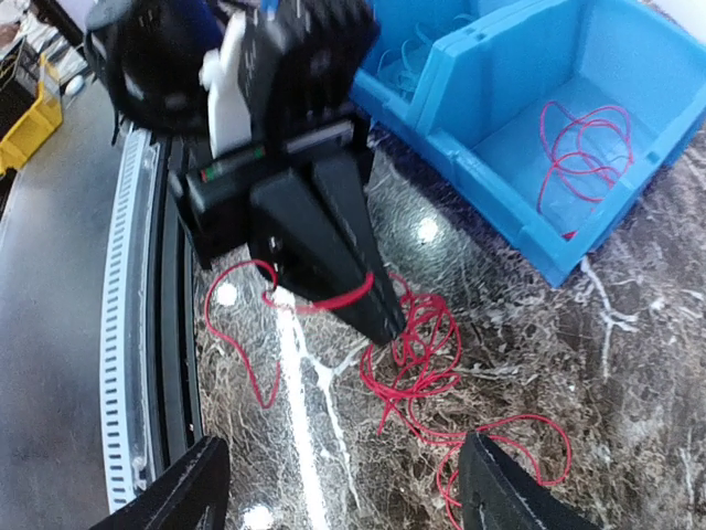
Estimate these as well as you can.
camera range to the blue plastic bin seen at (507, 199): 228 millimeters
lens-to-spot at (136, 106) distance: 167 millimeters
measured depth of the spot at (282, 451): 256 millimeters
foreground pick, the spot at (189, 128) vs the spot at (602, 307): The spot at (189, 128)
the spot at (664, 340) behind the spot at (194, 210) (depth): 66 millimeters
